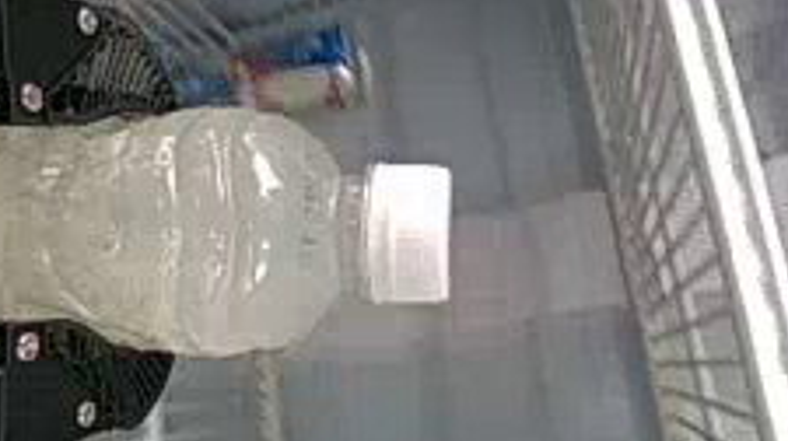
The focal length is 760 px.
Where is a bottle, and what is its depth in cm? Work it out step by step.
Position in the image: (180, 229)
Edges: (120, 124), (120, 341)
Apparent span = 341 - 124 = 217 px
Actual span ≈ 4.2 cm
Depth = focal length × actual span / apparent span = 760 × 4.2 / 217 = 14.7 cm
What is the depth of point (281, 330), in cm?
15.5
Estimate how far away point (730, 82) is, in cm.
21.2
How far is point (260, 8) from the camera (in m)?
0.601
